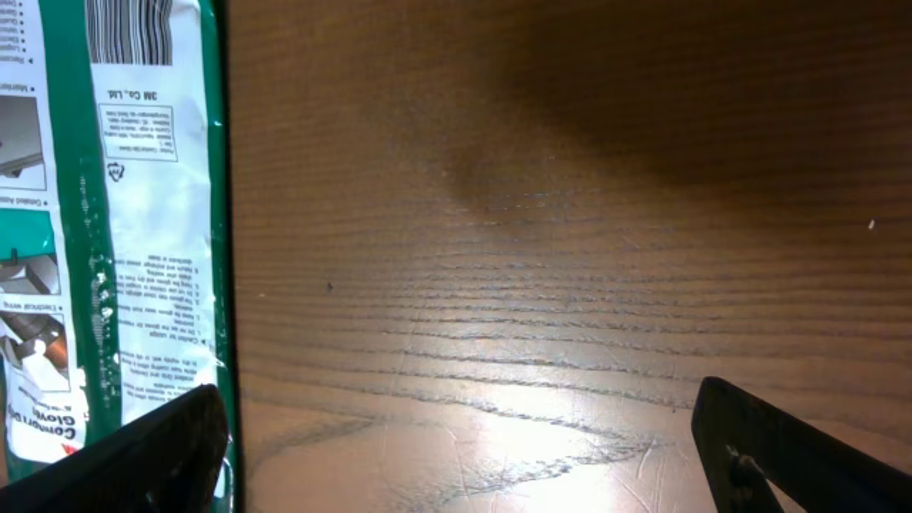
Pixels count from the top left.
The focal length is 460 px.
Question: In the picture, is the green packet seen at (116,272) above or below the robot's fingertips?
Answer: above

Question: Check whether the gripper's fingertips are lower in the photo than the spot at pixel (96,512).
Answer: no

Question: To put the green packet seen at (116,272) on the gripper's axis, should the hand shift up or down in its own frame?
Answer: down

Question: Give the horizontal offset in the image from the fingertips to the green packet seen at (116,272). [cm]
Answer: 15.1 centimeters to the left

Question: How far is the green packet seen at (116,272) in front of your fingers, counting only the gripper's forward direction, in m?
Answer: about 0.110 meters

